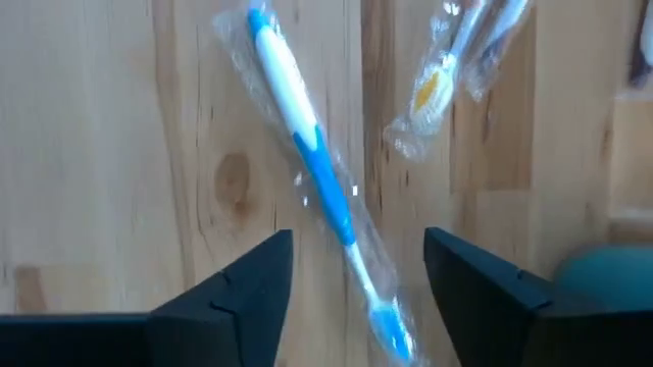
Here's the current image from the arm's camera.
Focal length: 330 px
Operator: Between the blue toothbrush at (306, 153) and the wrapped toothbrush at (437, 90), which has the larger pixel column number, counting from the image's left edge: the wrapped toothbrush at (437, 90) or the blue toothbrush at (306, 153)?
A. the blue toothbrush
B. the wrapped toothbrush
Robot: B.
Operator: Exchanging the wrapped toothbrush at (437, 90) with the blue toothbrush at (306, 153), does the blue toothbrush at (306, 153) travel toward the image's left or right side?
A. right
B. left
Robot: A.
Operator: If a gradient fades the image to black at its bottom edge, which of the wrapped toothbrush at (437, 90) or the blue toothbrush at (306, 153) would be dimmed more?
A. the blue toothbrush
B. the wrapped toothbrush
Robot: A.
